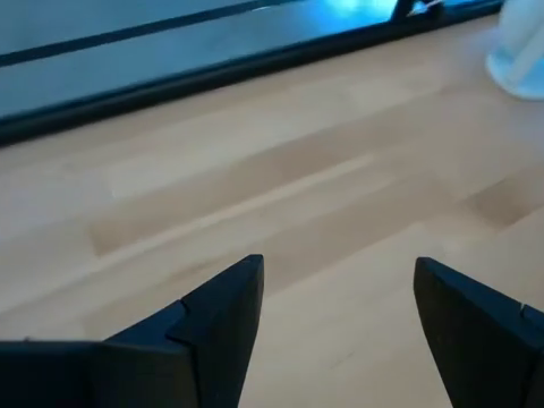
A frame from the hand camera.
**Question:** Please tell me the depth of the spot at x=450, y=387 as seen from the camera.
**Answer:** Looks like 81 mm.

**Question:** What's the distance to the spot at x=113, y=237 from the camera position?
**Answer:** Its depth is about 338 mm.

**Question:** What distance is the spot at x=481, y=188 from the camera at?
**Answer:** It's roughly 388 mm from the lens.

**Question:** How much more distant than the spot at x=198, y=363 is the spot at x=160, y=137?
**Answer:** Estimated 331 mm.

